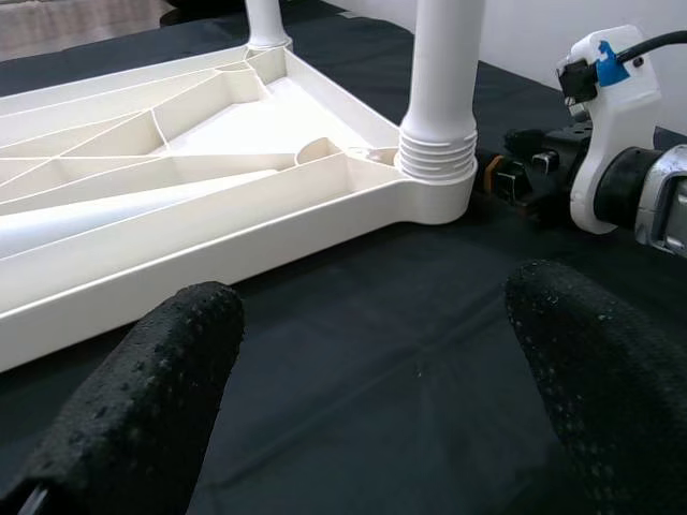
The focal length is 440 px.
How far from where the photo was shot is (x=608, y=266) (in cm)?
26.3

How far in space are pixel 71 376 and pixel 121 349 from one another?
20.3 centimetres

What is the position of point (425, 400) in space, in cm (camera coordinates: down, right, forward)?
(7.0, 3.9, 21.1)

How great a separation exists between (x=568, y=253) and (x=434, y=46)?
0.152m

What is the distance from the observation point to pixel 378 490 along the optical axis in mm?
184

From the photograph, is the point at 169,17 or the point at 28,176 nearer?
the point at 28,176

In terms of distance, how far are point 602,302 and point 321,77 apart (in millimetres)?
417

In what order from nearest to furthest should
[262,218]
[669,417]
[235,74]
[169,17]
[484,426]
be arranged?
[669,417]
[484,426]
[262,218]
[235,74]
[169,17]

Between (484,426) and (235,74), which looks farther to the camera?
(235,74)

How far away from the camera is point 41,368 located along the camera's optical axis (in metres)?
0.236

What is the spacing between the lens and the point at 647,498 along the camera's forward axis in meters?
0.063

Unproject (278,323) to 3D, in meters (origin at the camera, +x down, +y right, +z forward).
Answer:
(0.038, -0.038, 0.249)

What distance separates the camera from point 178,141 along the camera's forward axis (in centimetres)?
41.0

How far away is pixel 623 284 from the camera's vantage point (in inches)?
9.93

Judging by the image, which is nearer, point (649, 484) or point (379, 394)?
point (649, 484)

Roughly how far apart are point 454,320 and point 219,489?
0.144 metres

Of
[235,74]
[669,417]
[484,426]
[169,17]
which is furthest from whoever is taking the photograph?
[169,17]

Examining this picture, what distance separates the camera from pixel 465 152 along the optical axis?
284 millimetres

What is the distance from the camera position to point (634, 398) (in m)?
0.063

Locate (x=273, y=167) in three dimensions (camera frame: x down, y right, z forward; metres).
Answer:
(-0.067, -0.054, 0.329)

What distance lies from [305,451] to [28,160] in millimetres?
339

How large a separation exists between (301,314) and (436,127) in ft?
0.475

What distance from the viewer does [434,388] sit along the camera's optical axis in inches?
8.44
